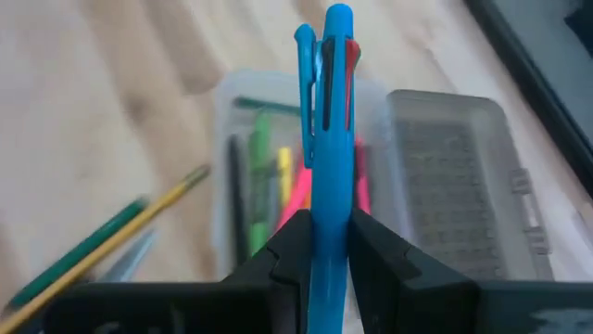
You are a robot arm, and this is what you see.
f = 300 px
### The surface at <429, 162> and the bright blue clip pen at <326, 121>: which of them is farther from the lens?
the surface at <429, 162>

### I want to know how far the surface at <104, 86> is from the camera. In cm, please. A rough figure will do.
22 centimeters

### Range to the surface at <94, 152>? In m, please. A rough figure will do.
0.20 meters

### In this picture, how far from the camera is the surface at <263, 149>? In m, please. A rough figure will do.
0.23 meters

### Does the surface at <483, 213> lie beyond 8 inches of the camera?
yep

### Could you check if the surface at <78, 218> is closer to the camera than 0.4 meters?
yep

